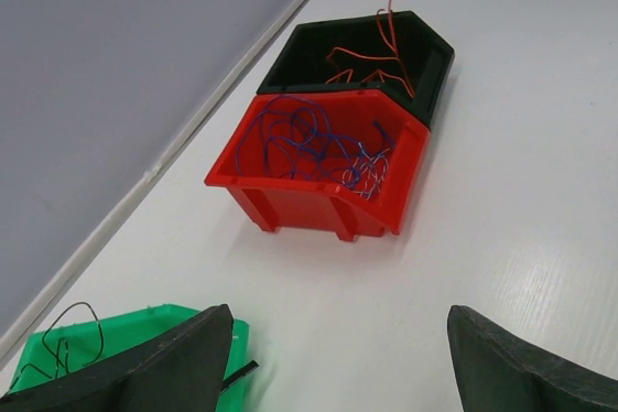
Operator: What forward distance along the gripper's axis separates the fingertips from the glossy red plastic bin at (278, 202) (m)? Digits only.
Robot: 0.218
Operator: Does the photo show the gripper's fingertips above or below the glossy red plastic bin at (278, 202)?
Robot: below
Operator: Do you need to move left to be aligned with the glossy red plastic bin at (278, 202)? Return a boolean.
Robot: true
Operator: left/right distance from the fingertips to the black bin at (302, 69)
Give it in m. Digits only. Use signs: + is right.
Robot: -0.054
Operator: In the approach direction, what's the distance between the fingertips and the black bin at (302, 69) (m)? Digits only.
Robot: 0.408
